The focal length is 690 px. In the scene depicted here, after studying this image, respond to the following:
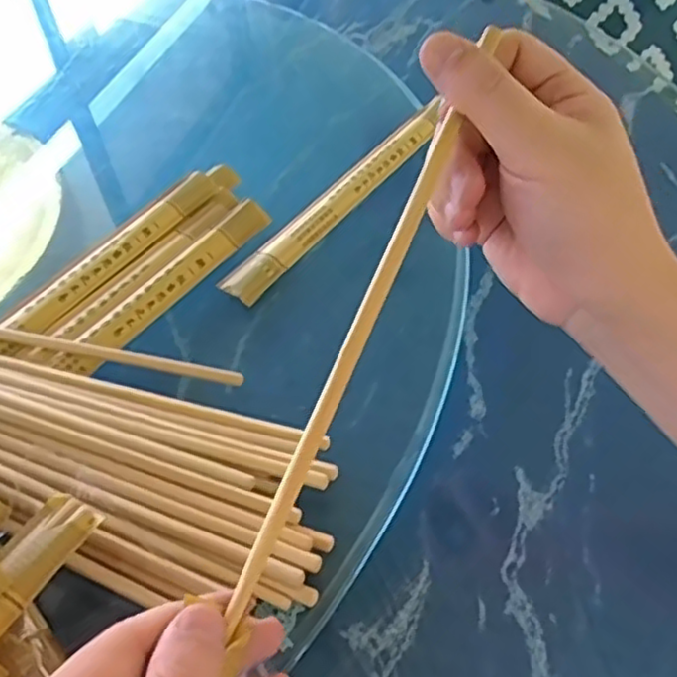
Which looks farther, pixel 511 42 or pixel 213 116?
pixel 213 116

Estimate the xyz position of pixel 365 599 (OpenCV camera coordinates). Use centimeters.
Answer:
(1.4, 13.1, 34.4)

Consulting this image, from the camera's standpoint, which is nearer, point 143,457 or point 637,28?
point 143,457

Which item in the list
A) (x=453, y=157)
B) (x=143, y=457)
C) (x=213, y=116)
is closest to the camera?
(x=453, y=157)

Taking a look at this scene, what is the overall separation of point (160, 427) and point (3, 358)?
0.354 ft

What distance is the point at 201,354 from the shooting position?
448 mm

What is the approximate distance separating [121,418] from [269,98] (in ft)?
1.207

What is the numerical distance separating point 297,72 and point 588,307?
45.0 cm

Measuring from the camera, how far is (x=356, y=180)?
0.499m

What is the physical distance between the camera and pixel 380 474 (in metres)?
0.390

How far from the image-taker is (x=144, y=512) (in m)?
0.328

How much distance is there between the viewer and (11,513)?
333 mm

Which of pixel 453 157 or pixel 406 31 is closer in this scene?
pixel 453 157

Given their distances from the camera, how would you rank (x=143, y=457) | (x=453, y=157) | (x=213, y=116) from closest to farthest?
(x=453, y=157), (x=143, y=457), (x=213, y=116)

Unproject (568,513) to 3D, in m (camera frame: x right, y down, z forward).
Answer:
(0.123, 0.093, 0.368)

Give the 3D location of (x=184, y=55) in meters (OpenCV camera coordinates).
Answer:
(-0.148, -0.271, 0.660)

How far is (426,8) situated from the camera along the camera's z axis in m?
0.758

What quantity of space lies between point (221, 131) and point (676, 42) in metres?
0.866

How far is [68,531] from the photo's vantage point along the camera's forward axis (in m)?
0.294

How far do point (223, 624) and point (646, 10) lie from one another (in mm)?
1154

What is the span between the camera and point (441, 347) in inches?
15.93

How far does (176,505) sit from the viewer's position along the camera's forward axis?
331 mm

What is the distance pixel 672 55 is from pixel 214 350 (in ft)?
3.373
